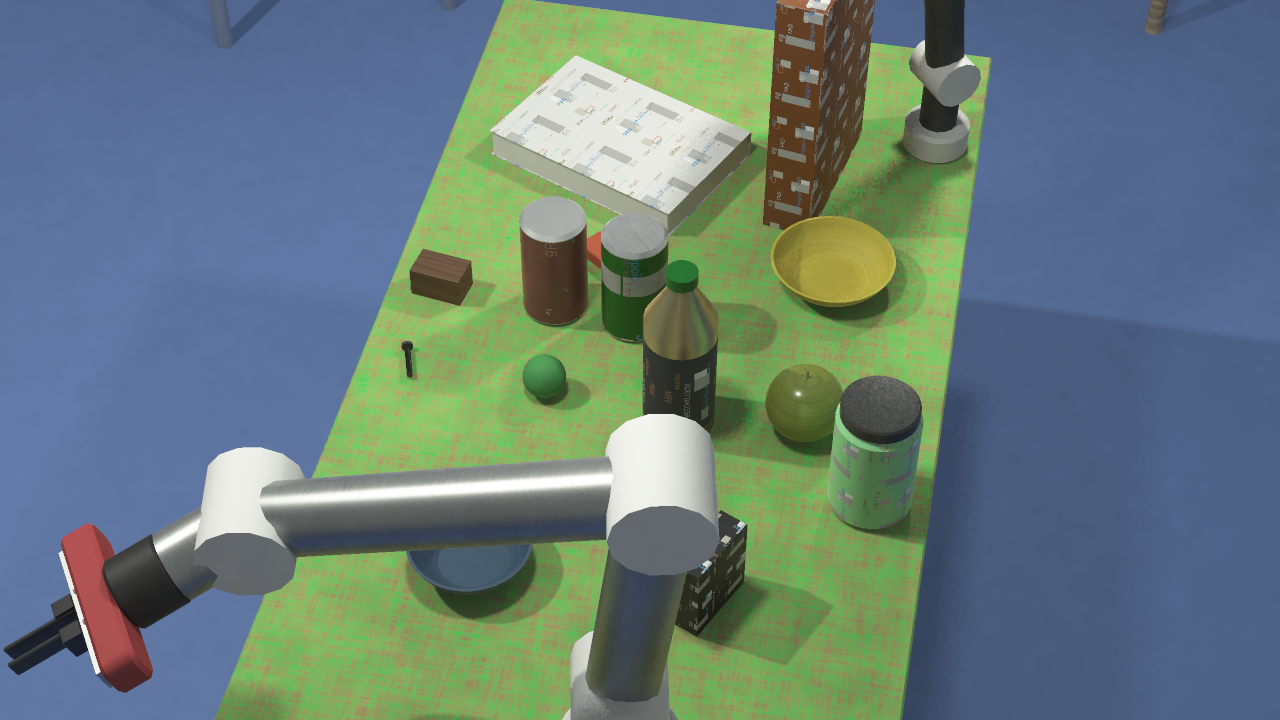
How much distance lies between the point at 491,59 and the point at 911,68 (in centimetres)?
49.2

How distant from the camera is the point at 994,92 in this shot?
11.214 ft

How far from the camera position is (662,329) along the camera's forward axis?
1.922m

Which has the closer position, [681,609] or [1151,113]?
[681,609]

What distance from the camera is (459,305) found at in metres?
2.150

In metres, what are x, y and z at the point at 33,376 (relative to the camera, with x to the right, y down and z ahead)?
(-0.857, 0.023, 2.977)

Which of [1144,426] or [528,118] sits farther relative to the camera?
[1144,426]

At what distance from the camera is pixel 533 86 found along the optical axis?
2.393 meters

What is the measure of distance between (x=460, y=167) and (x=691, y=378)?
477mm

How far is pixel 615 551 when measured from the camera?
1504 mm

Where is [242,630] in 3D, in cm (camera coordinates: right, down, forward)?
(-50.5, 34.3, 267.5)

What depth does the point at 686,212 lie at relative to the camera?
2.238 metres

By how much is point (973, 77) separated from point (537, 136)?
0.470 meters

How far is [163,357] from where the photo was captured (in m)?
3.003

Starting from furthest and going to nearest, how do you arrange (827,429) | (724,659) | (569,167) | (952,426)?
(952,426)
(569,167)
(827,429)
(724,659)

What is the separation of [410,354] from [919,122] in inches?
24.58

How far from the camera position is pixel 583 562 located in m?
1.923
